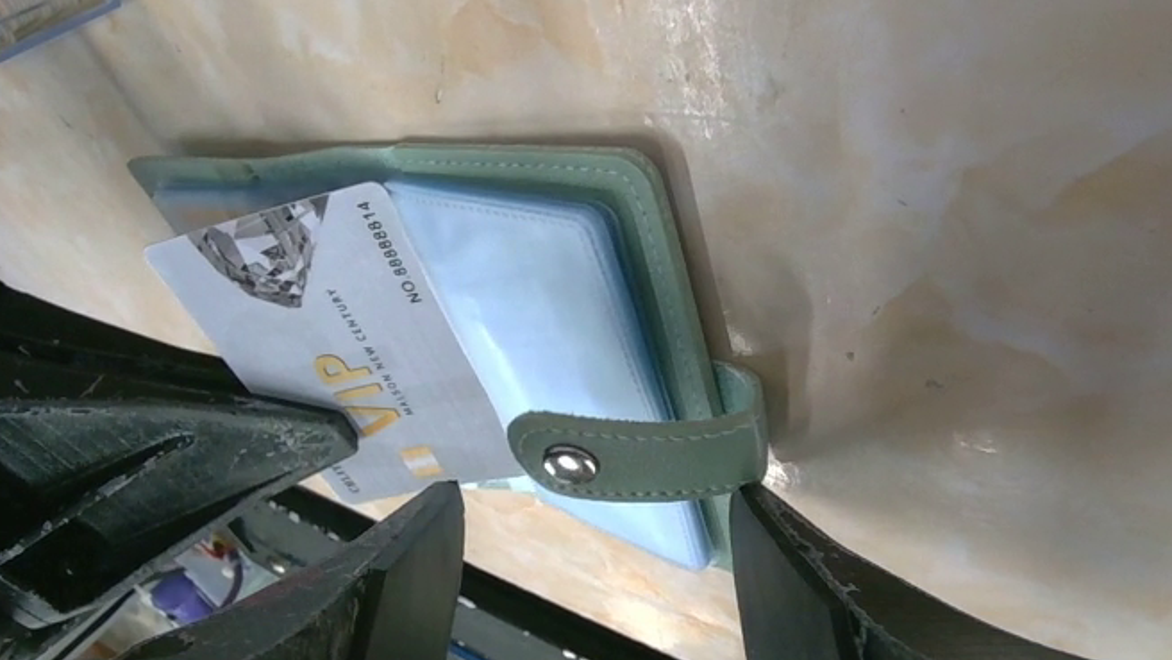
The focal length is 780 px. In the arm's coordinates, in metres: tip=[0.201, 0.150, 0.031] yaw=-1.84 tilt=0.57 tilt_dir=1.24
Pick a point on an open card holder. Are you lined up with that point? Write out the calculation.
Open card holder: pixel (649, 247)
Going straight down, the gripper lands at: (652, 423)
Offset right in the image ≈ 0.002 m
Offset up in the image ≈ 0.050 m
Image right, in the arm's axes = (cos(yaw), sin(yaw)) = (cos(-1.84), sin(-1.84)) = (-0.266, -0.964)
Image up, in the arm's axes = (-sin(yaw), cos(yaw)) = (0.964, -0.266)
Move = offset right × image right + offset up × image up = 0.002 × (-0.266, -0.964) + 0.050 × (0.964, -0.266) = (0.048, -0.015) m
New position = tip + move = (0.201, 0.150) + (0.048, -0.015) = (0.249, 0.135) m
Distance to move = √(0.048² + (-0.015)²) = 0.050 m
Lined up (within 0.02 m)? 0.050 ≥ 0.02, so no
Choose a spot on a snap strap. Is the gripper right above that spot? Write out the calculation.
Snap strap: pixel (644, 456)
Going straight down, the gripper lands at: (652, 423)
Offset right in the image ≈ 0.011 m
Offset up in the image ≈ 0.023 m (measured parallel to the ground, though from here the point appears below the landing spot)
Image right, in the arm's axes = (cos(yaw), sin(yaw)) = (cos(-1.84), sin(-1.84)) = (-0.266, -0.964)
Image up, in the arm's axes = (-sin(yaw), cos(yaw)) = (0.964, -0.266)
Move = offset right × image right + offset up × image up = 0.011 × (-0.266, -0.964) + 0.023 × (0.964, -0.266) = (0.019, -0.017) m
New position = tip + move = (0.201, 0.150) + (0.019, -0.017) = (0.220, 0.133) m
Distance to move = √(0.019² + (-0.017)²) = 0.025 m
Lined up (within 0.02 m)? 0.025 ≥ 0.02, so no
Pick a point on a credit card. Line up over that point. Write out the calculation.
Credit card: pixel (327, 331)
Going straight down, the gripper lands at: (652, 423)
Offset right in the image ≈ -0.067 m
Offset up in the image ≈ 0.010 m
Image right, in the arm's axes = (cos(yaw), sin(yaw)) = (cos(-1.84), sin(-1.84)) = (-0.266, -0.964)
Image up, in the arm's axes = (-sin(yaw), cos(yaw)) = (0.964, -0.266)
Move = offset right × image right + offset up × image up = -0.067 × (-0.266, -0.964) + 0.010 × (0.964, -0.266) = (0.027, 0.062) m
New position = tip + move = (0.201, 0.150) + (0.027, 0.062) = (0.228, 0.212) m
Distance to move = √(0.027² + 0.062²) = 0.068 m
Lined up to begin with (within 0.02 m)? 0.068 ≥ 0.02, so no
